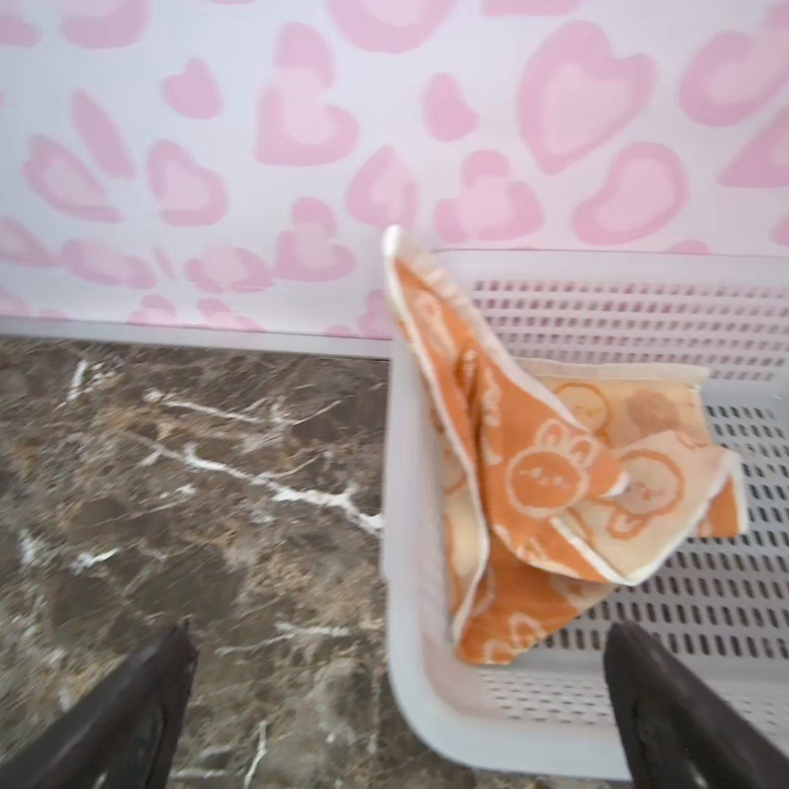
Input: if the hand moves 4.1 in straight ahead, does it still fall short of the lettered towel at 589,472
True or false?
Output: True.
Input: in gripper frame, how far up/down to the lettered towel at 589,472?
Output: Move 0.070 m down.
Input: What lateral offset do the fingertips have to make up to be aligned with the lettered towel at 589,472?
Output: Approximately 0.119 m to the right.
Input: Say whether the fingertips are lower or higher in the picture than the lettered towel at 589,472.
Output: In the picture, the fingertips appear lower than the lettered towel at 589,472.
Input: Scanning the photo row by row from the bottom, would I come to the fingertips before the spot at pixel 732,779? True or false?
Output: False.
